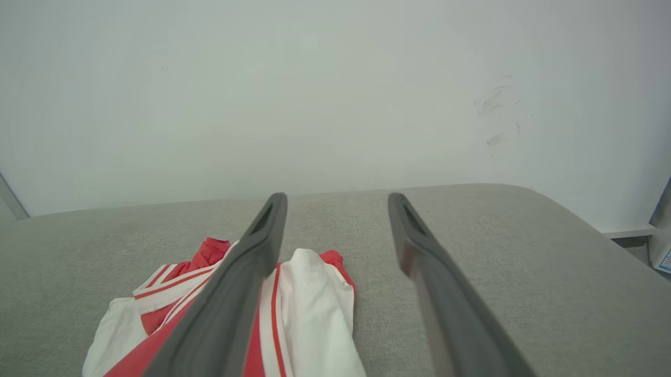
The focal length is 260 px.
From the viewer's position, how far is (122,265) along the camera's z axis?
0.317 meters

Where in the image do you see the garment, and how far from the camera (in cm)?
(310, 292), 20.1 cm

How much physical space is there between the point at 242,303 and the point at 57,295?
37.8 centimetres

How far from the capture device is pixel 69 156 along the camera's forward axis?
2.215 feet

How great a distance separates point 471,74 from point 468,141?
0.500ft

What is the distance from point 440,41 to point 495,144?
27.7cm

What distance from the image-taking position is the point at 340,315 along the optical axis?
0.193 meters

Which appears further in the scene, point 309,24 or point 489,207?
point 309,24

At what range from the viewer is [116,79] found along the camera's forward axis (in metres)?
0.587

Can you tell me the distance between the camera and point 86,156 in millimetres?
672

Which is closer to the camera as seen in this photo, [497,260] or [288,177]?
[497,260]

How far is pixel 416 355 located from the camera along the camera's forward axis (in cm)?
20.0

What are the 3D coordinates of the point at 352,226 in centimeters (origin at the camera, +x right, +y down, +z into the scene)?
(2.4, 5.7, 35.5)

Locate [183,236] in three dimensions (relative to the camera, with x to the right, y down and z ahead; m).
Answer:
(-0.219, 0.074, 0.366)

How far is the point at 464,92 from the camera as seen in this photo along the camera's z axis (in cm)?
56.6

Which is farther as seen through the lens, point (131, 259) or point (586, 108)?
point (586, 108)

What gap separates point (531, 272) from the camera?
10.38 inches

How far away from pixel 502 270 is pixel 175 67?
0.720 meters
